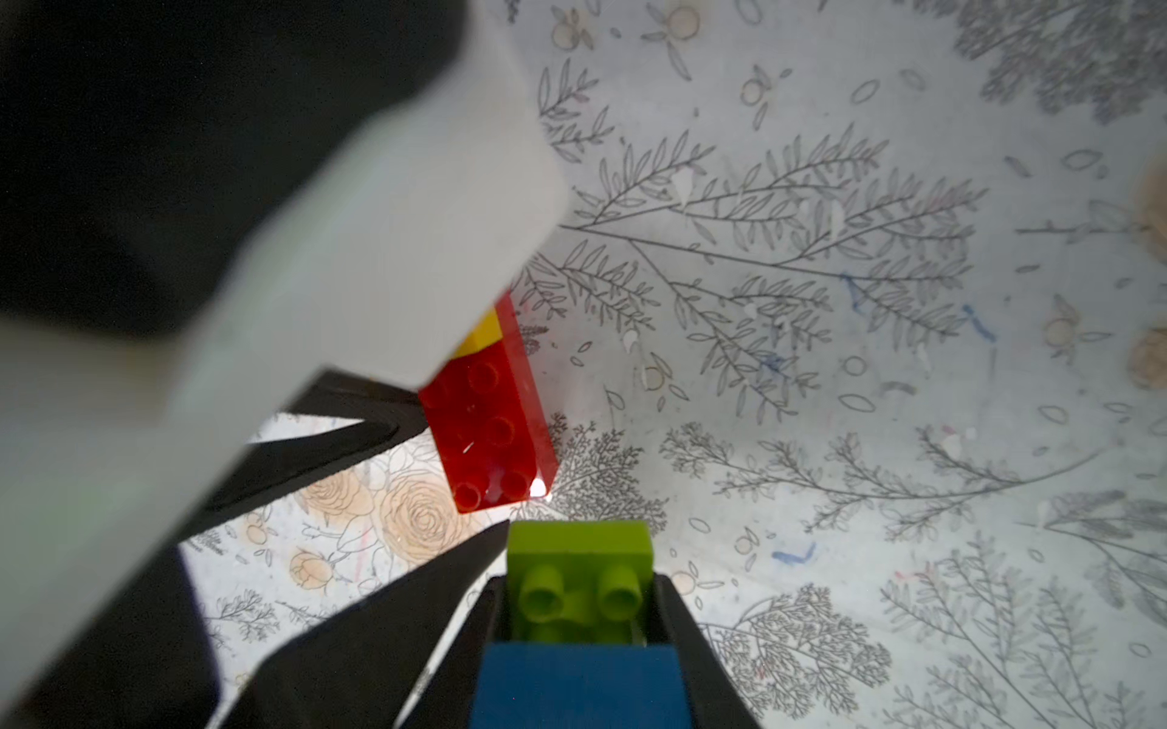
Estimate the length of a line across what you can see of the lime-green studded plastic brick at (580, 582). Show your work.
True size ≈ 3.1 cm
Opposite edges: (507, 582), (650, 582)
Apparent size = 650 − 507 = 143 px
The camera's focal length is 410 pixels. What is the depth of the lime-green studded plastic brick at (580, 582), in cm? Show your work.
Depth = focal length × true size / apparent size = 410 × 3.1 / 143 = 8.9 cm
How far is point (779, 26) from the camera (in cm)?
11.3
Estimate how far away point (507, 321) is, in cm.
12.3
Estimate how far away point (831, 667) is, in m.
0.148
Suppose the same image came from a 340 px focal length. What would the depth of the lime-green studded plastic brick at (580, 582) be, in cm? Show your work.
Depth = focal length × true size / apparent size = 340 × 3.1 / 143 = 7.4 cm
